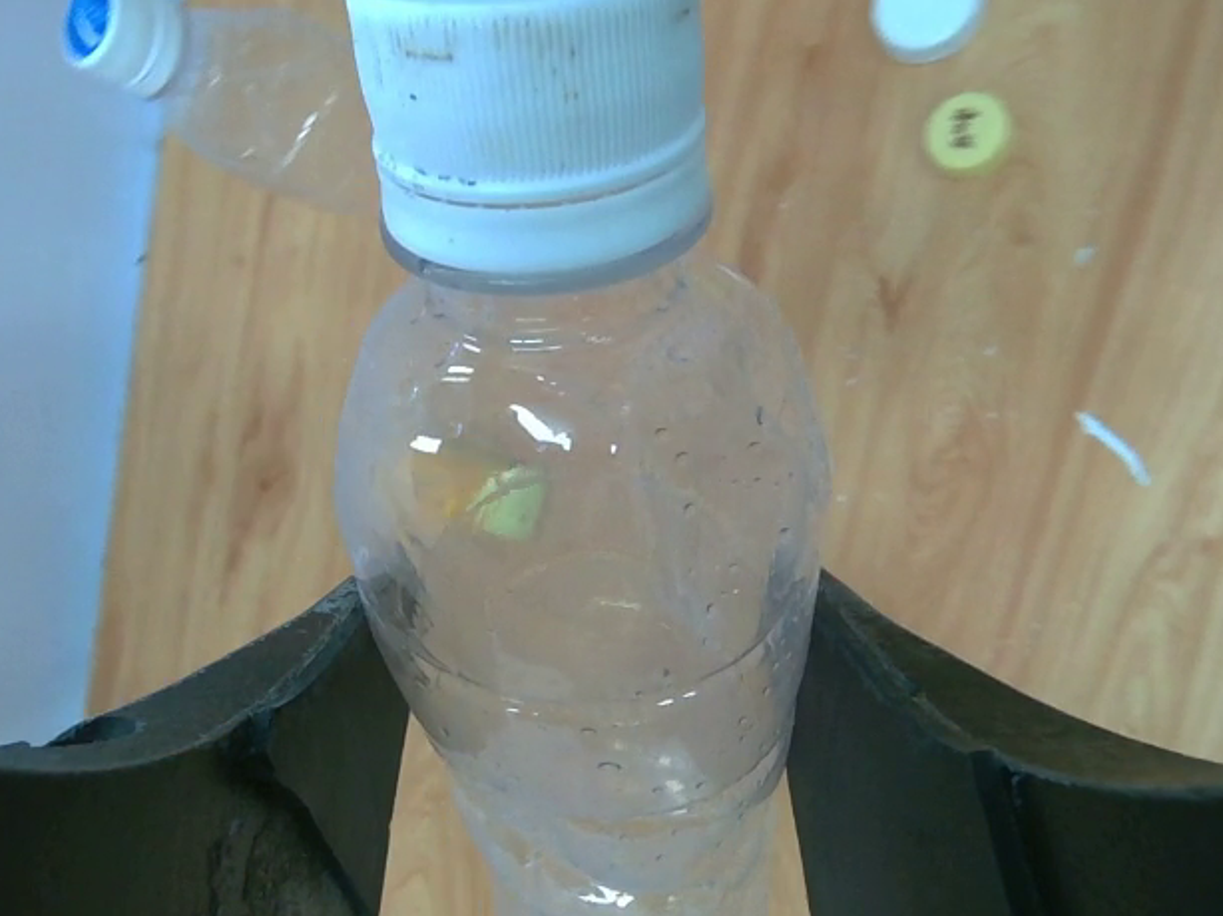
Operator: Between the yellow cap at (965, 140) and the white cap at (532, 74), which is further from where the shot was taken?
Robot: The yellow cap is more distant.
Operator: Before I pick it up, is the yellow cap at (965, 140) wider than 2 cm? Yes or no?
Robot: yes
